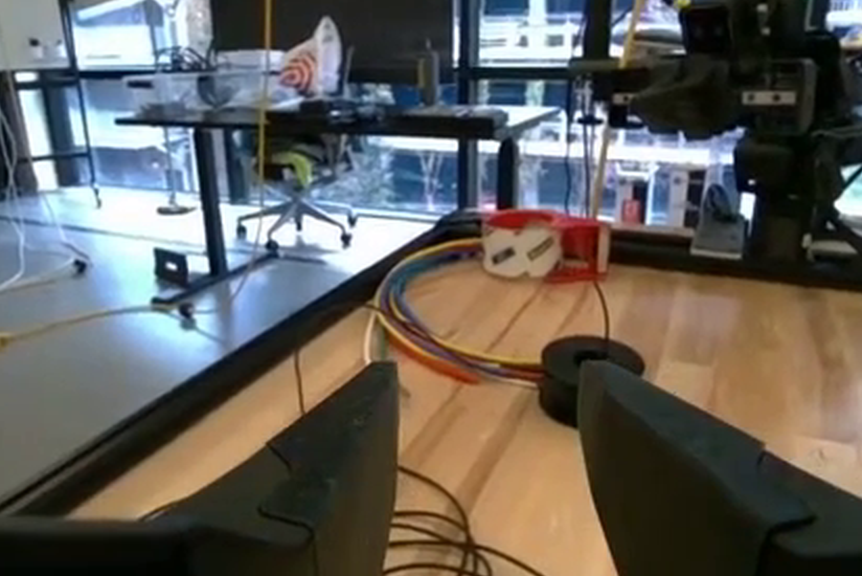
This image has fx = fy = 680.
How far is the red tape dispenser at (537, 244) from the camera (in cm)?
69.6
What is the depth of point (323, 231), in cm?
372.2
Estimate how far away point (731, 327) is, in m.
0.585
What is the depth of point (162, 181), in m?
4.372
